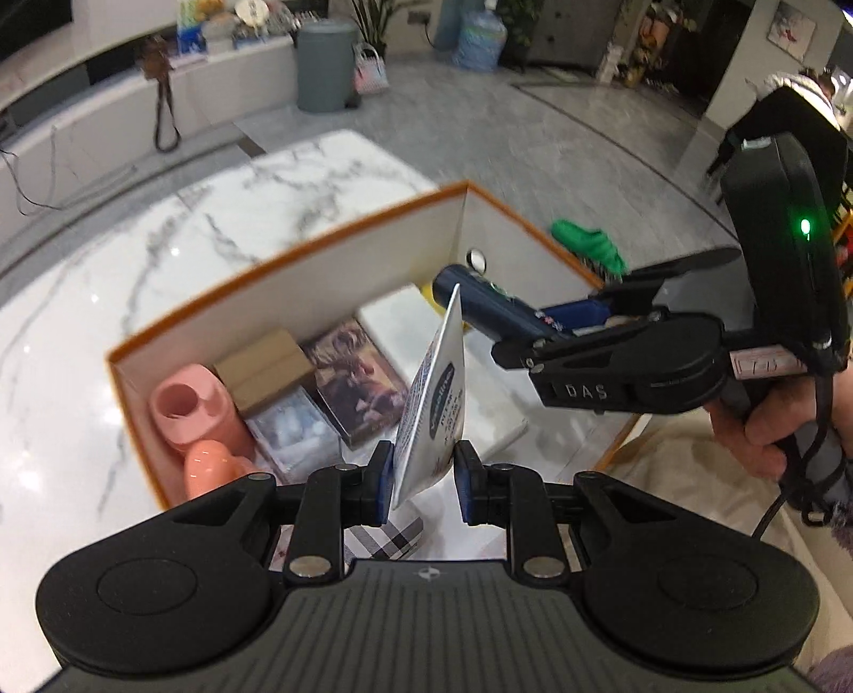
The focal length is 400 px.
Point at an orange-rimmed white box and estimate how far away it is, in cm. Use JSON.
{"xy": [298, 256], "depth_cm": 22.6}
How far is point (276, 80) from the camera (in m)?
1.289
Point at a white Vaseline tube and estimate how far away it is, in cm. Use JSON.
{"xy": [434, 389], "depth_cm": 11.4}
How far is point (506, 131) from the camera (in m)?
1.501
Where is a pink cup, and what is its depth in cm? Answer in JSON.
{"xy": [186, 405], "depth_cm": 20.7}
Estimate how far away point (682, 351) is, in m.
0.120
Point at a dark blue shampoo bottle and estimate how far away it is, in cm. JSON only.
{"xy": [480, 304], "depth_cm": 22.8}
